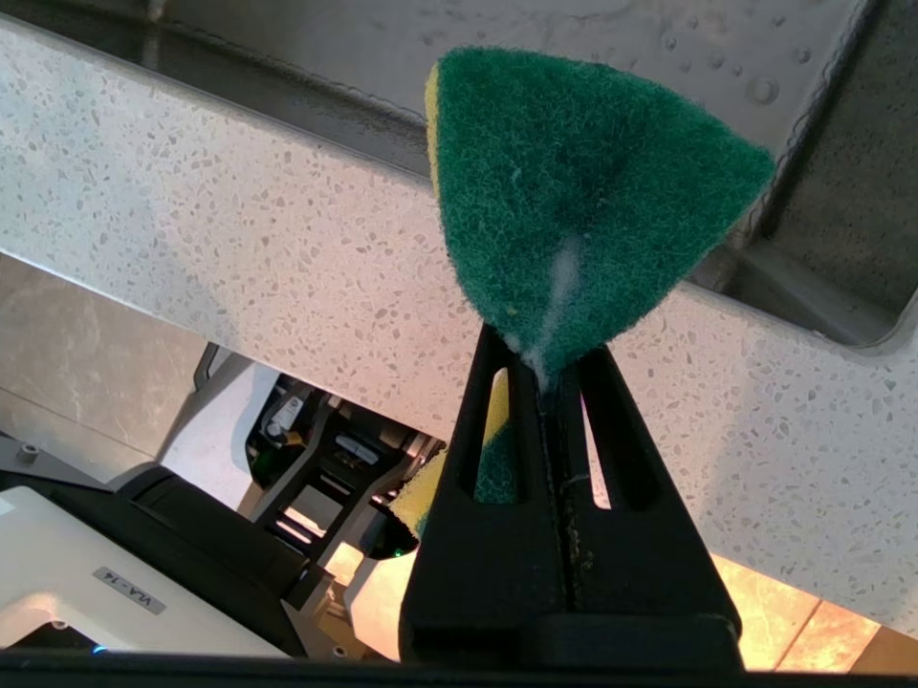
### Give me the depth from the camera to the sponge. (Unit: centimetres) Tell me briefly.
Its depth is about 10 cm.

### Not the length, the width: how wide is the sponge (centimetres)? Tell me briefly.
5 cm

